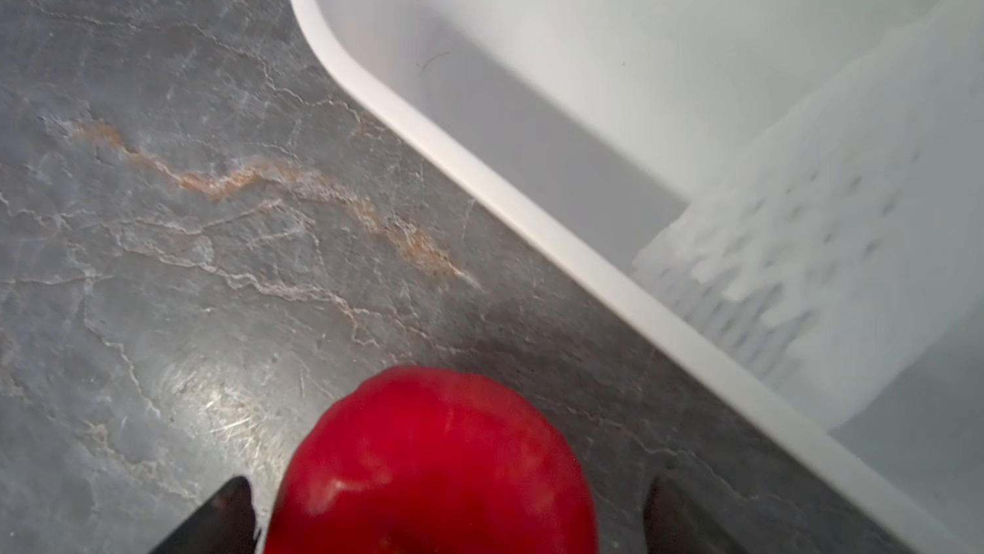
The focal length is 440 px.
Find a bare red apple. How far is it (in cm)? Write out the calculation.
Position in the image: (425, 520)
Edge pixels: (273, 513), (595, 513)
Size in pixels = 595 - 273 = 322 px
Actual size ≈ 6.2 cm
Distance = focal length · actual size / size in pixels = 440 · 6.2 / 322 = 8.5 cm
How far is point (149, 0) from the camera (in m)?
0.184
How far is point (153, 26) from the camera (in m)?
0.182
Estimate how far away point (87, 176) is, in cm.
17.5
